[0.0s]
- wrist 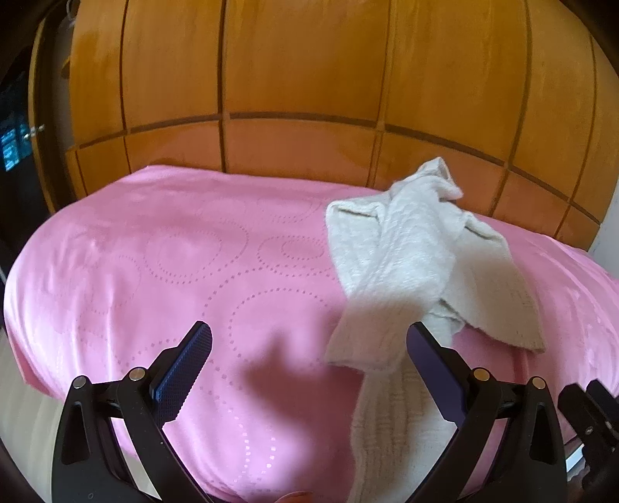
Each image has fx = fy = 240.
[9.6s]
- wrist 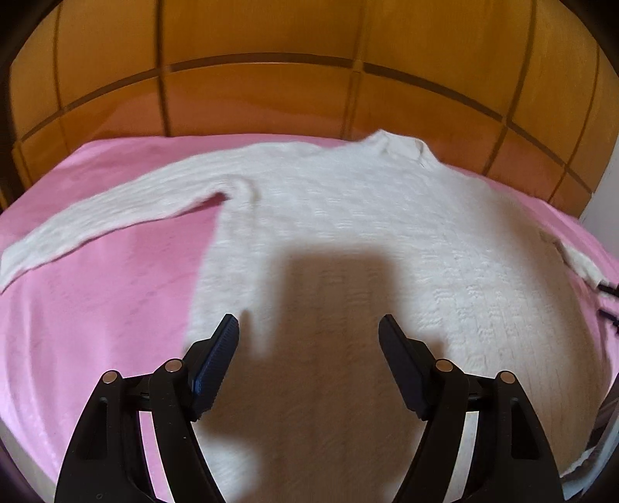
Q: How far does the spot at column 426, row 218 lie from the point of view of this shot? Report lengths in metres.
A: 0.240 meters
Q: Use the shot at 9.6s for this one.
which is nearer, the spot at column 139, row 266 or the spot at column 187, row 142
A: the spot at column 139, row 266
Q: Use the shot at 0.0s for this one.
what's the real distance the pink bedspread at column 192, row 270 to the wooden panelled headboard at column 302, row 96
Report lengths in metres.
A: 0.439 meters
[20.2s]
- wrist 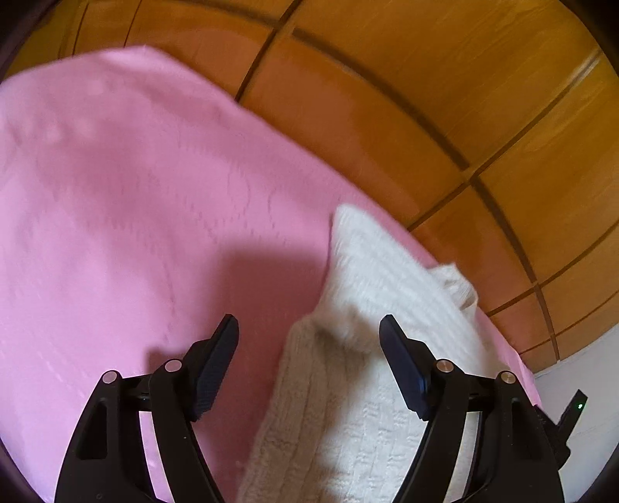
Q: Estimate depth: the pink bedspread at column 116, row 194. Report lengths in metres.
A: 0.159 meters
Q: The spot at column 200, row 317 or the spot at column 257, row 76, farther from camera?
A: the spot at column 257, row 76
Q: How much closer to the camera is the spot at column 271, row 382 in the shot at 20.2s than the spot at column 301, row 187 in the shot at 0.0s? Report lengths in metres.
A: 0.376 meters
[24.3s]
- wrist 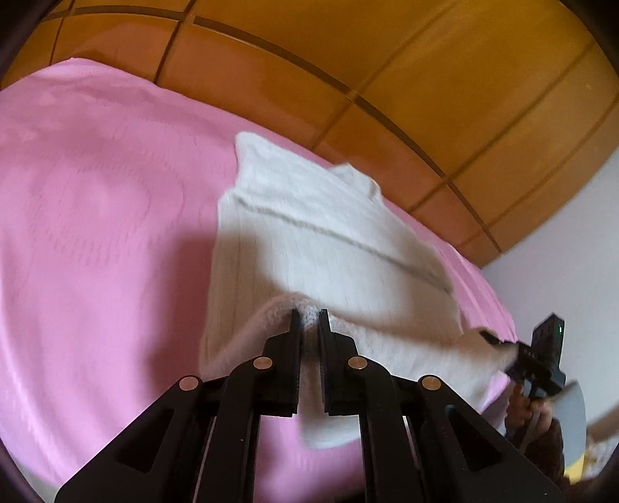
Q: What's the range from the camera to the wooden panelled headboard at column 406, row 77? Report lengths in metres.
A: 0.352 meters
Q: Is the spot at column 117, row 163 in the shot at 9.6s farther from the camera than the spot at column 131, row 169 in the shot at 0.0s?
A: no
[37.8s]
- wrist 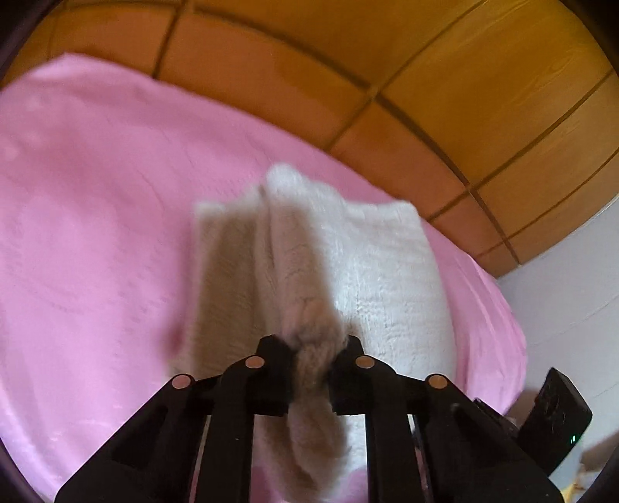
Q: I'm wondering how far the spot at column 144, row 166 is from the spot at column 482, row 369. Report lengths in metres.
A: 0.661 meters
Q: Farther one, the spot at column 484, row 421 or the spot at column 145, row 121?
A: the spot at column 145, row 121
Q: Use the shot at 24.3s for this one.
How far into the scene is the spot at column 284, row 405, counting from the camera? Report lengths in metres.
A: 0.067 meters
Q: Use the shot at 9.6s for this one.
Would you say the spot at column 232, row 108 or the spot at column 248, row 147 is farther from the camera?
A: the spot at column 232, row 108
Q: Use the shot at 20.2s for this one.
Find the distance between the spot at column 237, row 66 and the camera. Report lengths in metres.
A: 0.291 meters
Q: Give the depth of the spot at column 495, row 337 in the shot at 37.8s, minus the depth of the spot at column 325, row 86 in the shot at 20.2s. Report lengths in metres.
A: 0.223 meters
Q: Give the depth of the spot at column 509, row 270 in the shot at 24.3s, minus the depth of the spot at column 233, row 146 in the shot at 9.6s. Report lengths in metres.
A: 0.571 meters
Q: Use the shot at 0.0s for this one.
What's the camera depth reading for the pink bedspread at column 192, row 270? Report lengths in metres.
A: 0.279 meters
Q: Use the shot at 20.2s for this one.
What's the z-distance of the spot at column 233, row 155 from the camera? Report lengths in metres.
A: 0.268 meters
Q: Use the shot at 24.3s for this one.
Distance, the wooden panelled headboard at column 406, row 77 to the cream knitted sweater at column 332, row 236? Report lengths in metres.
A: 0.373 meters
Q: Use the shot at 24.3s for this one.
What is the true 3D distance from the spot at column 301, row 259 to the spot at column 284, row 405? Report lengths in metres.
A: 0.223 meters
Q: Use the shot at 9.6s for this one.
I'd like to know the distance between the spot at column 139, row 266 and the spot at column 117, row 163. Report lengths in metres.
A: 0.293 meters
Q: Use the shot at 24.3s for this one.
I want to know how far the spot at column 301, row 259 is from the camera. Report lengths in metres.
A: 0.285 meters
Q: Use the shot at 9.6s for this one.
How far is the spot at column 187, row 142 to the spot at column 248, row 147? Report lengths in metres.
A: 0.176 meters
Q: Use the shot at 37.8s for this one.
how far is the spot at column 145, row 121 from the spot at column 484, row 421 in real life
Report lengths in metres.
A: 0.391 meters
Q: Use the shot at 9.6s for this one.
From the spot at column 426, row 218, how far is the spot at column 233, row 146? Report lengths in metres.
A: 0.318 meters
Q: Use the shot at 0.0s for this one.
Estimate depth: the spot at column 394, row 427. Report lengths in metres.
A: 0.131 meters
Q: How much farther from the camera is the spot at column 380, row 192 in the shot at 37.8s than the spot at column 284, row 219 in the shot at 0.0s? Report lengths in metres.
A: 0.088 meters
